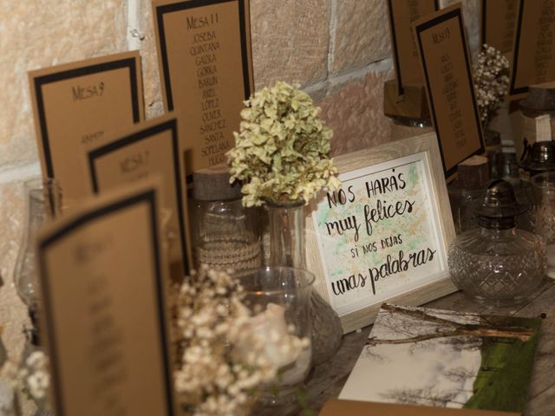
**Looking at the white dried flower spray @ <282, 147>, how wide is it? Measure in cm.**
Around 13 cm across.

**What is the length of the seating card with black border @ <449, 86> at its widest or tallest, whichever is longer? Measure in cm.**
Roughly 21 cm.

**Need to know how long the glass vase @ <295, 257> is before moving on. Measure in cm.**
18 cm end to end.

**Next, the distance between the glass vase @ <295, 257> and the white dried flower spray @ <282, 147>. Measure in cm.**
Looks like 14 cm.

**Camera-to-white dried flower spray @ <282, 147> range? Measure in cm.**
Approximately 144 cm.

